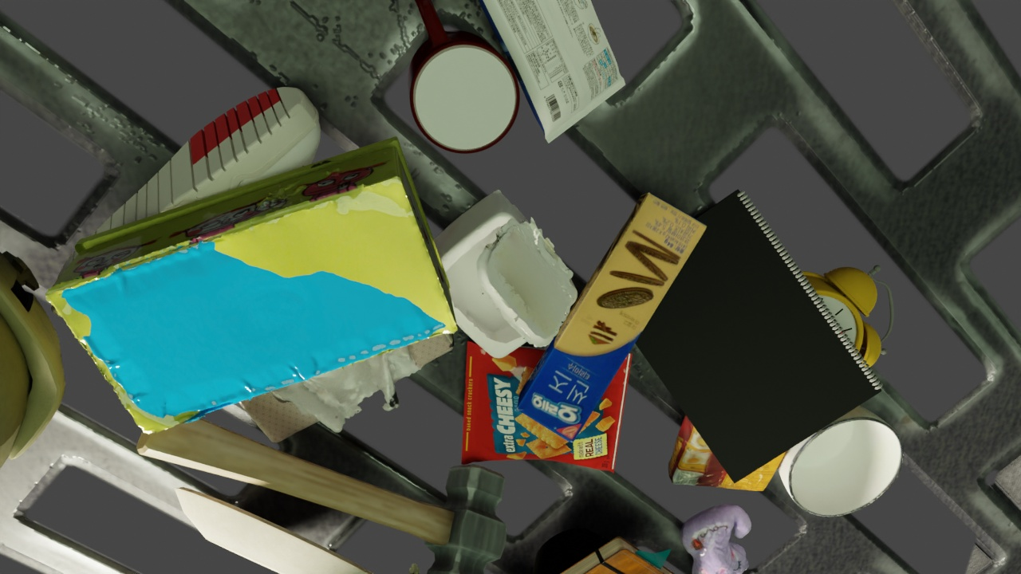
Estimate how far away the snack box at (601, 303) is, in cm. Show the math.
Opposite edges: (675, 208), (542, 426)
Actual size ≈ 20.9 cm
Size in pixels = √((675 − 542)² + (426 − 208)²) = 255 px
Focal length ≈ 730 px
Distance = focal length × actual size ÷ size in pixels = 730 × 20.9 ÷ 255 = 59.8 cm
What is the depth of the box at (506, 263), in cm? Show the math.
Opposite edges: (450, 223), (549, 343)
Actual size ≈ 12.0 cm
Size in pixels = √((549 − 450)² + (343 − 223)²) = 156 px
Distance = focal length × actual size ÷ size in pixels = 730 × 12.0 ÷ 156 = 56.2 cm
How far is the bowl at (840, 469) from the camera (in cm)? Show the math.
Opposite edges: (791, 499), (897, 435)
Actual size ≈ 12.1 cm
Size in pixels = √((897 − 791)² + (499 − 435)²) = 124 px
Distance = focal length × actual size ÷ size in pixels = 730 × 12.1 ÷ 124 = 71.2 cm
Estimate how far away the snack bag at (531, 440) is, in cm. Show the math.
Opposite edges: (463, 406), (624, 406)
Actual size ≈ 14.6 cm
Size in pixels = 624 − 463 = 161 px
Distance = focal length × actual size ÷ size in pixels = 730 × 14.6 ÷ 161 = 66.2 cm
